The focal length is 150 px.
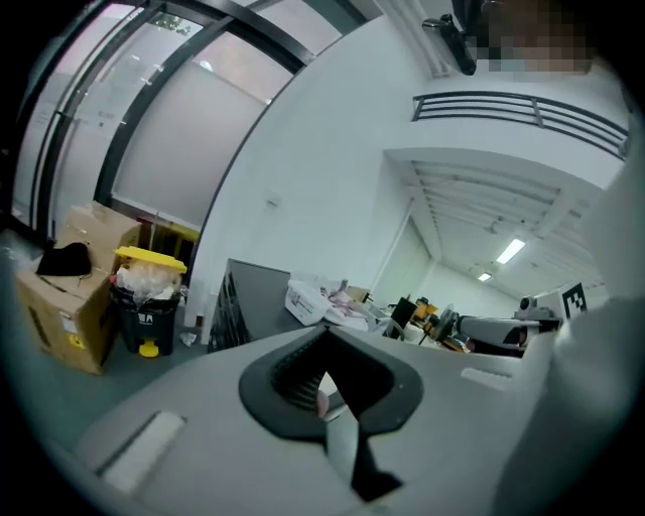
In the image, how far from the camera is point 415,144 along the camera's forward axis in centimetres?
119.5

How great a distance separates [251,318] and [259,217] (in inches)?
32.99

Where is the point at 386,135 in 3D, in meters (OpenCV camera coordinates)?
(0.715, -1.363, 1.405)

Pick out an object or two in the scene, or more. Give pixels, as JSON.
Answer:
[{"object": "yellow-lidded bin", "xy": [149, 293]}]

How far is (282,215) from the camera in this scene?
1131 mm

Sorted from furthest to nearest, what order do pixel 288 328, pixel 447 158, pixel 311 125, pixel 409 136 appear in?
pixel 409 136, pixel 447 158, pixel 311 125, pixel 288 328

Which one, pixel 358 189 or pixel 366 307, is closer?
pixel 358 189

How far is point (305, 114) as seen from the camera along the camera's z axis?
0.897 metres

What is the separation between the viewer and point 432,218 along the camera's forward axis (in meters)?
2.817

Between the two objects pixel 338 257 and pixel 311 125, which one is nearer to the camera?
pixel 311 125

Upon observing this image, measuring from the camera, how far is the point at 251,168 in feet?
2.857

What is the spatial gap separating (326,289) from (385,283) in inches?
107.70

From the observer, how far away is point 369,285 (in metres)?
2.361

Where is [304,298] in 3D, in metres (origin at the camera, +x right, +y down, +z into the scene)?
(-0.059, 0.137, 0.462)

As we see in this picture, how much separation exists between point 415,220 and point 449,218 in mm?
679

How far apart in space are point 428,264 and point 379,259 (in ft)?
12.536

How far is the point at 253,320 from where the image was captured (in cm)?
37.0

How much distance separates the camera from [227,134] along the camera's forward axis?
0.877 m
